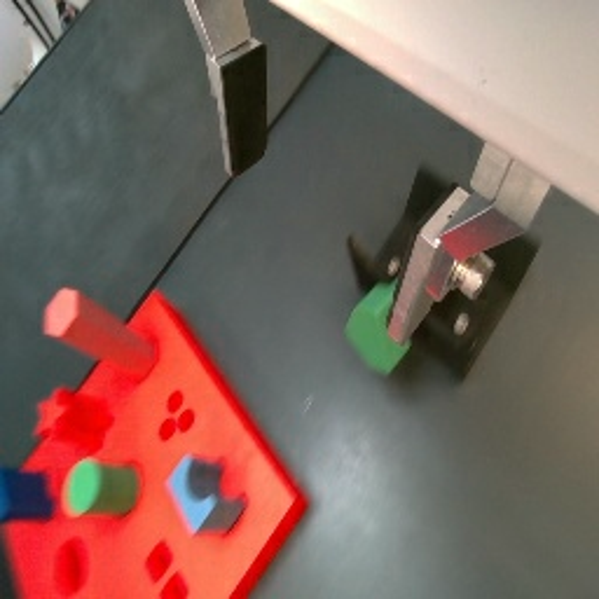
Q: is pixel (422, 328) more distant from the lens than pixel (310, 40)
Answer yes or no.
A: No
Q: is pixel (127, 356) more distant from the lens than pixel (33, 427)
Answer yes or no.
A: No
Q: Work out how far pixel (97, 174) is from the camera's viewpoint. Answer in centimetres.
A: 42.8 cm
Q: What depth would a depth sensor at the camera report for pixel (146, 148) in centimetres?
A: 44.0 cm
